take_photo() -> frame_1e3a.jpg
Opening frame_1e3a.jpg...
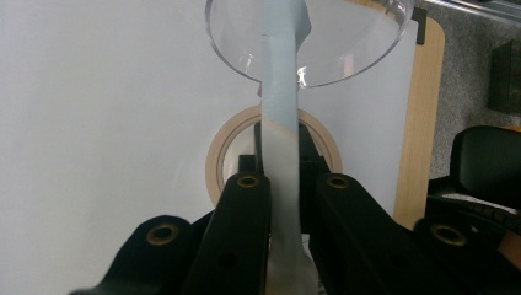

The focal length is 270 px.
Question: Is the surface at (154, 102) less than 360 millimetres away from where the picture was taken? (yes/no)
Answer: Yes

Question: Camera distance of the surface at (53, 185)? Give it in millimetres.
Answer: 224 millimetres

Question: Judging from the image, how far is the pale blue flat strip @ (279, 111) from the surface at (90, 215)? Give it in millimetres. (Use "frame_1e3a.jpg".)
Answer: 213 millimetres

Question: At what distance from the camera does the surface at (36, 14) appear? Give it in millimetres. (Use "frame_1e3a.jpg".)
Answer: 244 millimetres

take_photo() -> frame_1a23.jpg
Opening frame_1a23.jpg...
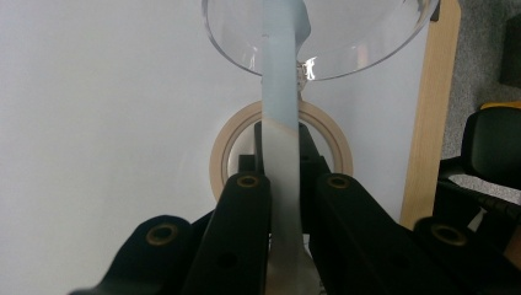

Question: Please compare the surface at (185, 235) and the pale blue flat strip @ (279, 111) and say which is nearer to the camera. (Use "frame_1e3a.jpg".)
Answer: The surface at (185, 235)

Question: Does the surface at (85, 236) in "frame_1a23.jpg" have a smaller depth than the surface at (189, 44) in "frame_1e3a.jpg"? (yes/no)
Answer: Yes

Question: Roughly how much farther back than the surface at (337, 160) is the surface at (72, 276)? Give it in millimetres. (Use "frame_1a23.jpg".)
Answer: 66 millimetres

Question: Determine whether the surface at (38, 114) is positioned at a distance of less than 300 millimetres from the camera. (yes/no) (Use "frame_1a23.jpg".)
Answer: Yes

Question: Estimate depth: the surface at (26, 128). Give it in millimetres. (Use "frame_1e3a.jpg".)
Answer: 228 millimetres

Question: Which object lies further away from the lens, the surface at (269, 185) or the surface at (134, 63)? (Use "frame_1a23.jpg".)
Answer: The surface at (134, 63)

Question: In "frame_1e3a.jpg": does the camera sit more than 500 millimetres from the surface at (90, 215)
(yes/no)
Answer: No

